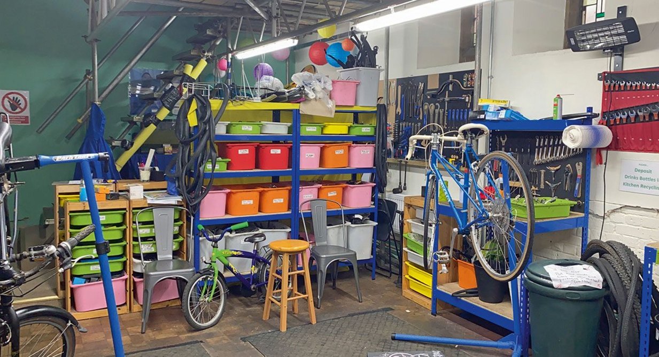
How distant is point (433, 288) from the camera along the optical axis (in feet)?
15.6

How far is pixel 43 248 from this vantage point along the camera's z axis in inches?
102

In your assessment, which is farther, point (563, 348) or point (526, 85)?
point (526, 85)

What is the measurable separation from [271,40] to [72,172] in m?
3.60

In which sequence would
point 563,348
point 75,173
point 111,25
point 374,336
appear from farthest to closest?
point 111,25, point 75,173, point 374,336, point 563,348

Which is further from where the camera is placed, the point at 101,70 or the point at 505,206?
the point at 101,70

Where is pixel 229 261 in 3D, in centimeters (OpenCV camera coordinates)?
(-92, 76, 496)

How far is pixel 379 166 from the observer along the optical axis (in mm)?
5770

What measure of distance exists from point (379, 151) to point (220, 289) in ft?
7.40

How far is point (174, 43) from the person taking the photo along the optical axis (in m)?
8.02

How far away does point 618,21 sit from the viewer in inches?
146

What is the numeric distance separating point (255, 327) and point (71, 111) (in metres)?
4.61

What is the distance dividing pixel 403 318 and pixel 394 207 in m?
1.55

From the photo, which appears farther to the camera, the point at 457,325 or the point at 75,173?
the point at 75,173

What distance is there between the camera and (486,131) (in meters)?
3.67

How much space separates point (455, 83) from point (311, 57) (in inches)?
64.1

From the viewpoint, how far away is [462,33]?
576cm

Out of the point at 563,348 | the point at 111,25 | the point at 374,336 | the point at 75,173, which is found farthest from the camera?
the point at 111,25

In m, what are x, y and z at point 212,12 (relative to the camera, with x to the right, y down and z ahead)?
(-1.38, -1.96, 6.42)

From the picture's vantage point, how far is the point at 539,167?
14.6ft

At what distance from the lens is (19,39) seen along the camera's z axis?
22.6ft

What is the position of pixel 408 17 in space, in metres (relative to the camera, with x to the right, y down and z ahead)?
(0.57, -1.17, 3.93)

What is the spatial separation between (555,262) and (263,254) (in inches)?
106
